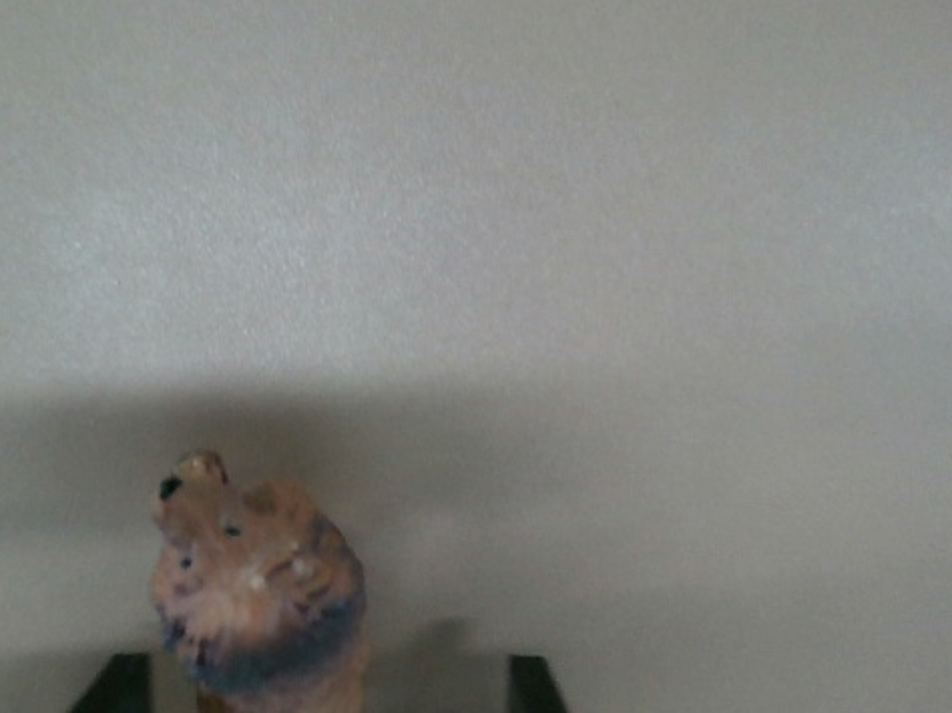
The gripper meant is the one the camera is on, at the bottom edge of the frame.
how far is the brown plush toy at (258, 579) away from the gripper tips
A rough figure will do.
Approximately 6 centimeters.
